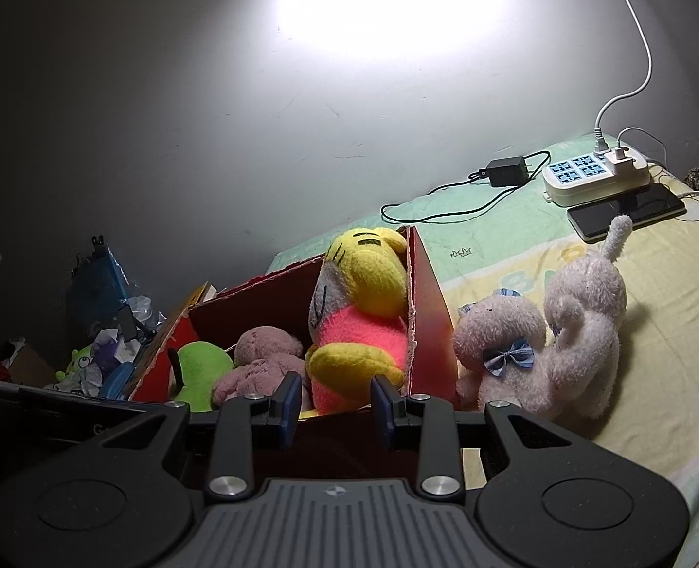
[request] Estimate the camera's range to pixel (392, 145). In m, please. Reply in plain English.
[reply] Pixel (392, 145) is at a depth of 0.661 m.
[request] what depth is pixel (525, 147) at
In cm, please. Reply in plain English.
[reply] The depth of pixel (525, 147) is 62.2 cm.
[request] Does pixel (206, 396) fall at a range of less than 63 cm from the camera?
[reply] Yes.
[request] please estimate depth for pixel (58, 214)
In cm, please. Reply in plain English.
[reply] The camera is separated from pixel (58, 214) by 81.4 cm.
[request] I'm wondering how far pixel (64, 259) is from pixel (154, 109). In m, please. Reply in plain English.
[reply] Pixel (64, 259) lies at a distance from pixel (154, 109) of about 0.634 m.
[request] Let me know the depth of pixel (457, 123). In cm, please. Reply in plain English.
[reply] Looking through the camera, pixel (457, 123) is about 61.9 cm away.
